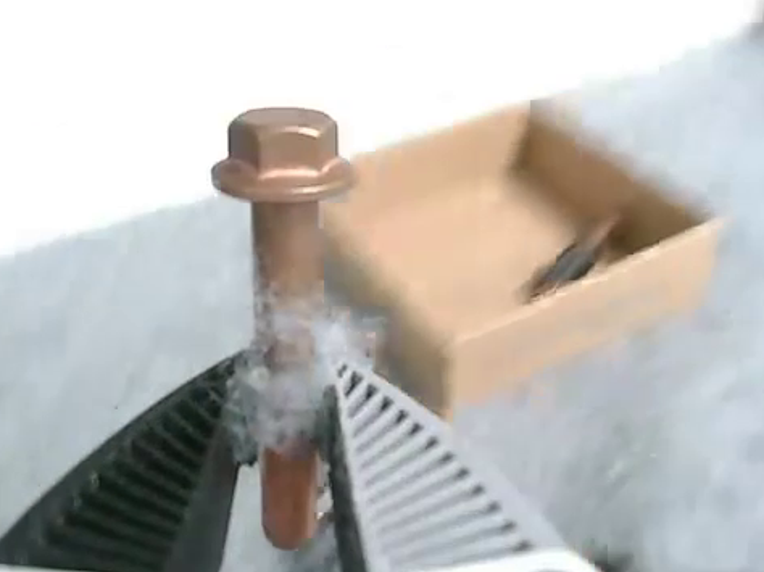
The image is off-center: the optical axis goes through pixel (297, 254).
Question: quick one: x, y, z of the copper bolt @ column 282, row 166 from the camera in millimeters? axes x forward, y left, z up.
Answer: (111, 2, 14)

